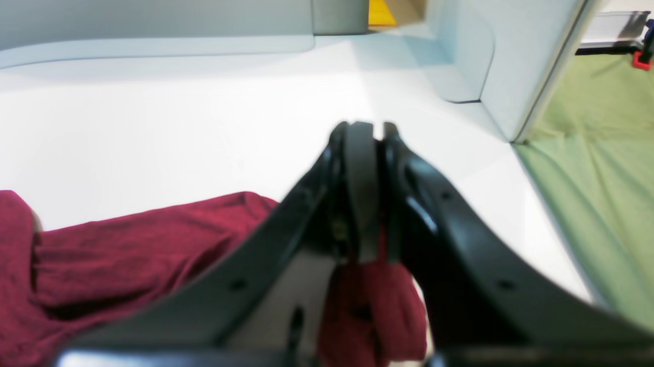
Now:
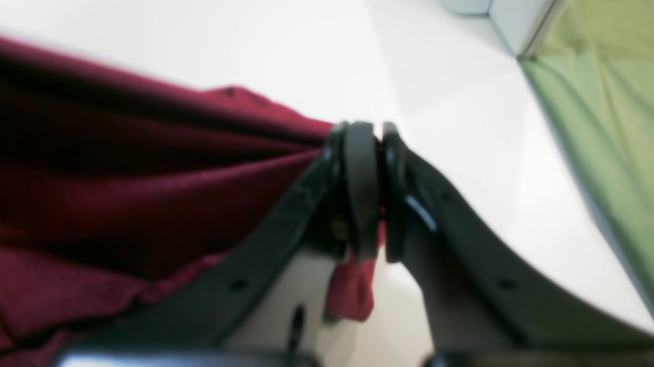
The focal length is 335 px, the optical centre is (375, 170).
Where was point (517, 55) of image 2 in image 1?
[510, 140]
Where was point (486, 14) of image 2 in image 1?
[478, 100]
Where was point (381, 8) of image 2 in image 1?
[381, 100]
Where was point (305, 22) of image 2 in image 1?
[310, 120]
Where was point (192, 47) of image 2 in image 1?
[207, 152]
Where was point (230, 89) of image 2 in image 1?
[241, 196]
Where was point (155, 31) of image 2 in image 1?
[174, 137]
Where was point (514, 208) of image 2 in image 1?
hidden
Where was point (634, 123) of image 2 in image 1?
[629, 206]
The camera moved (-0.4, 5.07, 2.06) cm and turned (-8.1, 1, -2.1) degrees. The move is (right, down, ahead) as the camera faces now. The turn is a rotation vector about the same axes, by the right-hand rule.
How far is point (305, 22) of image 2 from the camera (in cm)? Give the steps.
In image 1: (310, 120)
Lens distortion: small
With the camera's turn undone = (310, 120) rotated by (8.1, -1, 2.1) degrees = (305, 67)
Parallax in y = 67 - 22 = 45 px
Pixels from centre = 67 - 170 = -103 px
Depth = (focal length · move down - pixels from centre · move ahead) / parallax = (335 · 5.07 - (-103) · 2.06) / 45 = (1698.45 - (-212.18)) / 45 = 1910.63 / 45 = 42.5 cm
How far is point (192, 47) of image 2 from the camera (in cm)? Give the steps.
In image 1: (207, 152)
Lens distortion: small
With the camera's turn undone = (207, 152) rotated by (8.1, -1, 2.1) degrees = (198, 97)
Parallax in y = 97 - 47 = 50 px
Pixels from centre = 97 - 170 = -73 px
Depth = (focal length · move down - pixels from centre · move ahead) / parallax = (335 · 5.07 - (-73) · 2.06) / 50 = (1698.45 - (-150.38)) / 50 = 1848.83 / 50 = 37.0 cm
